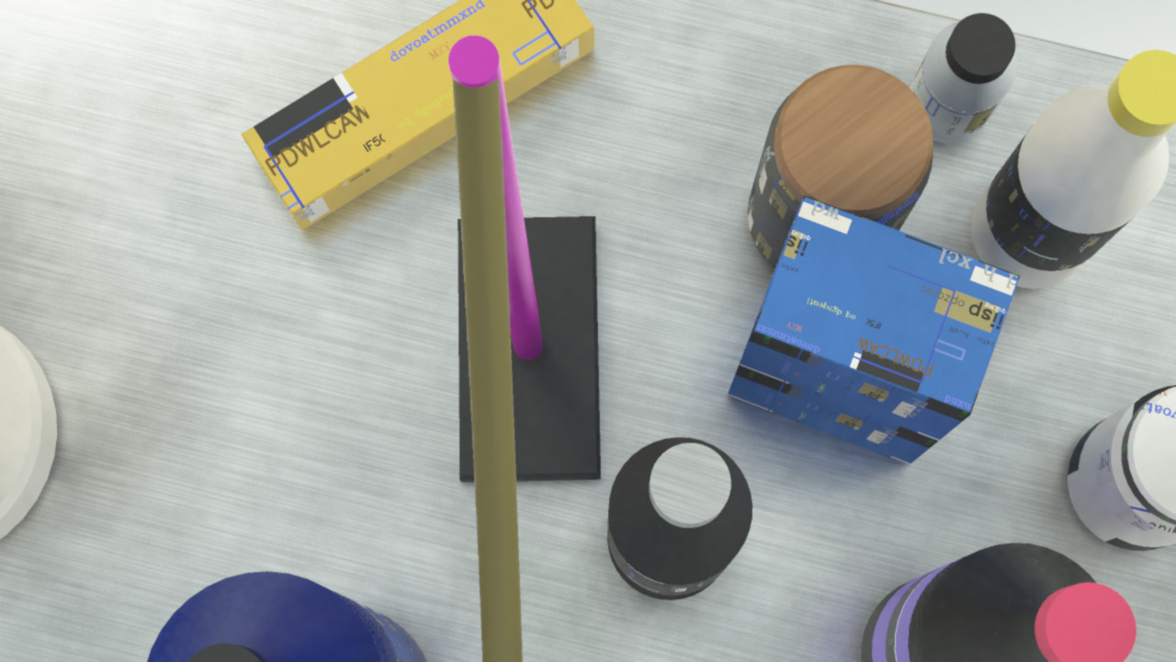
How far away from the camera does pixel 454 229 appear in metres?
1.007

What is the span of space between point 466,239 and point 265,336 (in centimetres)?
43.1

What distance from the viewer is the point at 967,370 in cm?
82.4

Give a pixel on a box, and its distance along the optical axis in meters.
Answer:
[872,333], 0.827 meters

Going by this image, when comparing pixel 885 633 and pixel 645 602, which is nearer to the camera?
pixel 885 633

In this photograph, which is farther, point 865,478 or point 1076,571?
point 865,478

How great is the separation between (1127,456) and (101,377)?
488mm

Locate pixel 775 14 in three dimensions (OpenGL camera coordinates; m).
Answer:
(0.095, 0.160, -1.027)

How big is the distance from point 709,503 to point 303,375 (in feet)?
1.014

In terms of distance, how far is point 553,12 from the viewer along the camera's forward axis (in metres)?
0.992

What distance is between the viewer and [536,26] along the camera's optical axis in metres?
0.991

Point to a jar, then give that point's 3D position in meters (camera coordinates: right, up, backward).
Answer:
(842, 153), at (0.109, 0.076, -0.870)

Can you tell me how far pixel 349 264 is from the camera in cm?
100.4

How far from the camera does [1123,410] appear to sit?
0.912 meters

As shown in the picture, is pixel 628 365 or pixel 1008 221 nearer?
pixel 1008 221

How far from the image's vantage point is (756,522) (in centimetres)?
97.9

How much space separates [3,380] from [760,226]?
36.6 centimetres

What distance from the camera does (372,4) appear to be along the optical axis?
3.378 ft

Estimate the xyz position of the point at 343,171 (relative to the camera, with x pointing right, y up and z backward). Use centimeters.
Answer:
(-11.8, 7.7, -97.8)
